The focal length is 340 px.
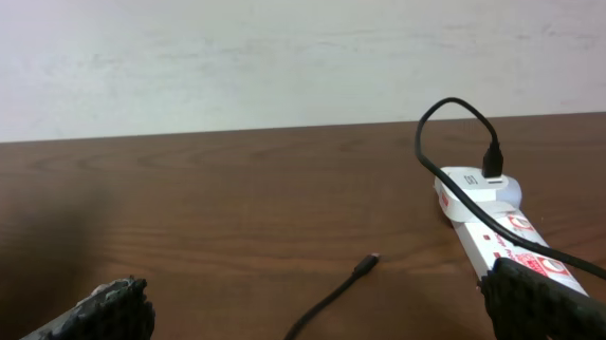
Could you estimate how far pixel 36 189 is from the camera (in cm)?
50.0

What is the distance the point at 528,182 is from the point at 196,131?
0.531 metres

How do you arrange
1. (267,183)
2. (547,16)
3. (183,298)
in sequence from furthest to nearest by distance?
(547,16), (267,183), (183,298)

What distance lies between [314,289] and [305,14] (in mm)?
413

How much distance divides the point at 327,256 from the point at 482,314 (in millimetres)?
139

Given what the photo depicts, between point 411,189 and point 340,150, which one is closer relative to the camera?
point 411,189

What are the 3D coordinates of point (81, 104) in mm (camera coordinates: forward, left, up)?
(631, 408, 122)

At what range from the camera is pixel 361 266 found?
1.022ft

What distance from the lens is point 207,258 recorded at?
0.346 metres

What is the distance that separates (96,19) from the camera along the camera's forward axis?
55.5cm

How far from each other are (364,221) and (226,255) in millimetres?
151

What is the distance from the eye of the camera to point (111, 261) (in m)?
0.354

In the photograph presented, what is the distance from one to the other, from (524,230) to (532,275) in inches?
9.98

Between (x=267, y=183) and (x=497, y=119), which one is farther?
(x=497, y=119)

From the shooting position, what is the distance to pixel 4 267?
0.361m

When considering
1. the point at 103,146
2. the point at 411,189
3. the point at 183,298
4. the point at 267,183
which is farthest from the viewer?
the point at 103,146

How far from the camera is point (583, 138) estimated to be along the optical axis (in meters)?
0.491

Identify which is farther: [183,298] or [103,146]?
[103,146]

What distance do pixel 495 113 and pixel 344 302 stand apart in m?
0.466

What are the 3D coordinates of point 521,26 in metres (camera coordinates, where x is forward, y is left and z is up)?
(0.515, -0.330, 0.216)

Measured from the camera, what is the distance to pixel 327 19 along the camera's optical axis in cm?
52.9

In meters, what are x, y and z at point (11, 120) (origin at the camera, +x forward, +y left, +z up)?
(0.662, 0.567, 0.095)

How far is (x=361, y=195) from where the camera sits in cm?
41.6
